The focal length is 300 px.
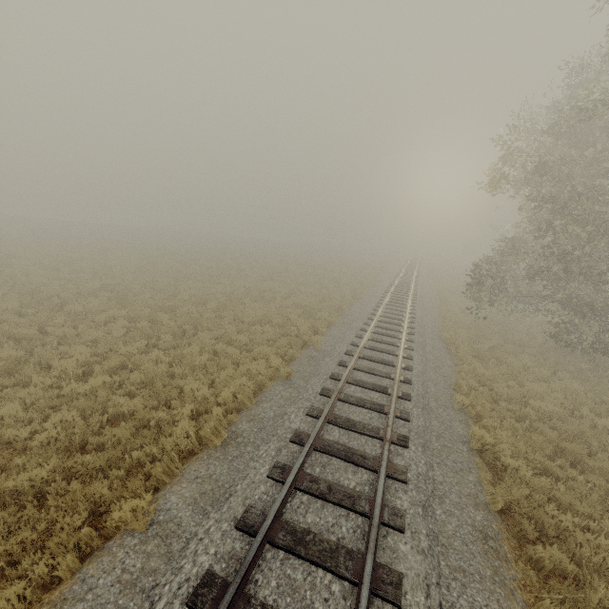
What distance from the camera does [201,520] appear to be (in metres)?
4.93

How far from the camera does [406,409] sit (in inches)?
334

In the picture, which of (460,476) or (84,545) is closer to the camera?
(84,545)

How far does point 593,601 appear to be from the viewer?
4.34 metres

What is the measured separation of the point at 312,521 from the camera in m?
4.96

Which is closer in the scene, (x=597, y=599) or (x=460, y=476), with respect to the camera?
(x=597, y=599)

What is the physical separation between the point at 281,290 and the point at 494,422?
50.5 ft

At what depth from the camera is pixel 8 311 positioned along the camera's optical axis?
40.9 ft

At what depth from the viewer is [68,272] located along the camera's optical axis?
19.7 metres

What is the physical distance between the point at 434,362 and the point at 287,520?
9.33 m

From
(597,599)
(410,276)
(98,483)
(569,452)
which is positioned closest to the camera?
(597,599)

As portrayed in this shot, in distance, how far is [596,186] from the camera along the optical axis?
39.6ft

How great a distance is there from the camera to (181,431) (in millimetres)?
6945

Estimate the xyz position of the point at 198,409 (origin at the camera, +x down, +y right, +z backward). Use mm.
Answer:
(2800, -2826, -8109)

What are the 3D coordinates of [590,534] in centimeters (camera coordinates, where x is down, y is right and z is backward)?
(414, 515, -549)

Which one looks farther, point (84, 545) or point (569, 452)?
point (569, 452)

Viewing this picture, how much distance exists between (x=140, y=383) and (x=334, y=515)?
6.59 metres

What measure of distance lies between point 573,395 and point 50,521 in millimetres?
15103

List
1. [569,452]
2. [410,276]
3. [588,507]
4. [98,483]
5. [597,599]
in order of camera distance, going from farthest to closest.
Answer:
[410,276]
[569,452]
[588,507]
[98,483]
[597,599]
